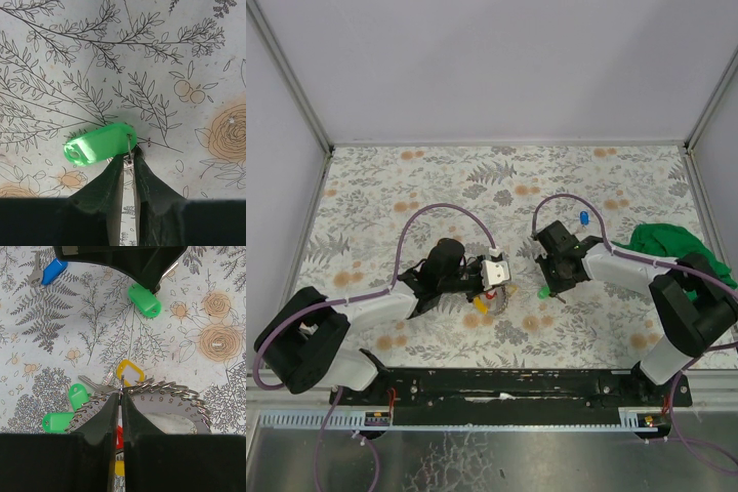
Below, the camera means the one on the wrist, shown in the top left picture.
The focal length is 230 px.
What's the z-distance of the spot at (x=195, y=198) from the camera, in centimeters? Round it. about 17 centimeters
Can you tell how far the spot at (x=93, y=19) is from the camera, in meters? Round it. about 0.12 meters
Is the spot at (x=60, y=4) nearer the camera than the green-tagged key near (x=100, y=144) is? yes
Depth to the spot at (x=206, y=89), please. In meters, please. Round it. about 0.13 meters
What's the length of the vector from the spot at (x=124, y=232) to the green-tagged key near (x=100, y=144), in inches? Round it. about 4 inches
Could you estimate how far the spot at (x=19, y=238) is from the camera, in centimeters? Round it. about 3 centimeters
